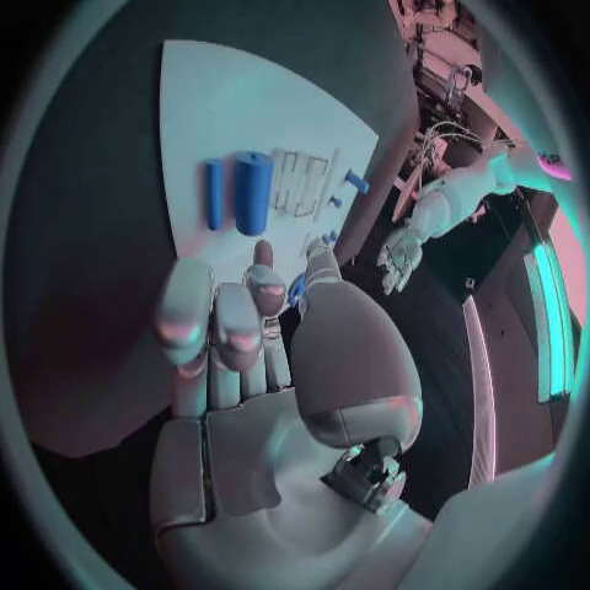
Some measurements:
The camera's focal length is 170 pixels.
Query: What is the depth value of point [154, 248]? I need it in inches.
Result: 4.4
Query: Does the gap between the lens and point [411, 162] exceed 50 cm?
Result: yes
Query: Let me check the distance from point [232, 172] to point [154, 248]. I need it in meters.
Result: 0.088
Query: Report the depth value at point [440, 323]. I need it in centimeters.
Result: 143.4
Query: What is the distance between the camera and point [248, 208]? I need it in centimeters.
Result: 13.6
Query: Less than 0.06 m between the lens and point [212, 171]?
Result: no
